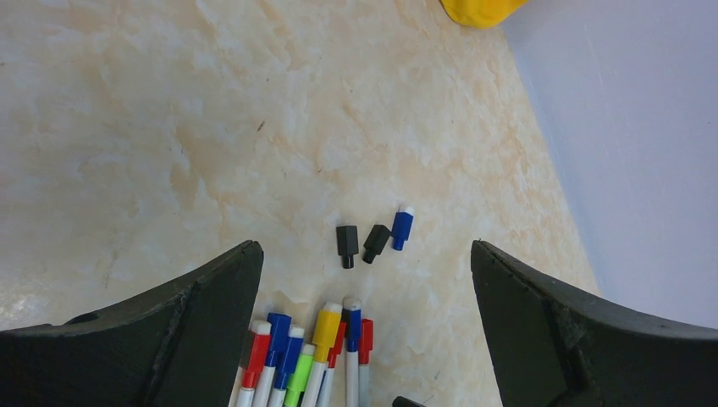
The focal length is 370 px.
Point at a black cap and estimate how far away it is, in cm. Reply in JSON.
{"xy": [347, 239], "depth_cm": 28.4}
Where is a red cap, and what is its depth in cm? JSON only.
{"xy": [367, 324], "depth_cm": 29.4}
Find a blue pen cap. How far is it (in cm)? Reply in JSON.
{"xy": [280, 320], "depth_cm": 24.2}
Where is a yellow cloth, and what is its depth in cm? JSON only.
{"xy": [479, 17], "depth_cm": 40.2}
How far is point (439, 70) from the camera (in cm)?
39.2
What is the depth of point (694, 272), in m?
0.574
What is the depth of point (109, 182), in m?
0.193
